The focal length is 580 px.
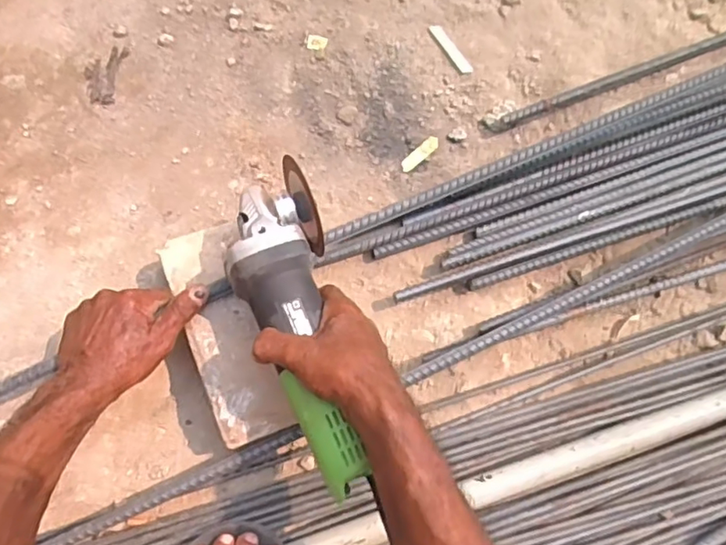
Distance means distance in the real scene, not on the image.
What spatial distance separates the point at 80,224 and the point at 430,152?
40.9 cm

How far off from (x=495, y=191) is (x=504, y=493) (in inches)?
13.16

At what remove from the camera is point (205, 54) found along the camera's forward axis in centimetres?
69.9

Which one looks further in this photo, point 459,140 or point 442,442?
point 459,140

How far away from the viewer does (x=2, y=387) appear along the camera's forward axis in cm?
52.0

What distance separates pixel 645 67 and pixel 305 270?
19.84 inches

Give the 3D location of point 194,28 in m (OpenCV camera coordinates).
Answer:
(-0.206, -0.298, 0.709)

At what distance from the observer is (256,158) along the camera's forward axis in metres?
0.675

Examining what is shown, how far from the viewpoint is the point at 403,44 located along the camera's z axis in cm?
71.1

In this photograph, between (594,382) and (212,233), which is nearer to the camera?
(212,233)

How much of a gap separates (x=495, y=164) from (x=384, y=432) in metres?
0.328

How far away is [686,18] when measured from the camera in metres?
0.729

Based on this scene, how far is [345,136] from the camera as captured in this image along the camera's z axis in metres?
0.698

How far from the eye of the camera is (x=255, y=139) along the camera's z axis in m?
0.677

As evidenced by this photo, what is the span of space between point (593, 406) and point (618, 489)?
0.291ft

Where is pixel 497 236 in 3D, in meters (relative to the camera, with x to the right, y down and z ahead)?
(0.156, -0.042, 0.672)

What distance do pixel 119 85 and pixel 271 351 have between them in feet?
1.433

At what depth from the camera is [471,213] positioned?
2.206 ft

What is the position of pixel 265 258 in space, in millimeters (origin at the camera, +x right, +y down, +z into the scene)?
(-80, -12, 475)

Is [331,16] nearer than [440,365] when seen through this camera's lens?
No

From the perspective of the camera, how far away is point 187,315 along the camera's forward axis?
1.725ft
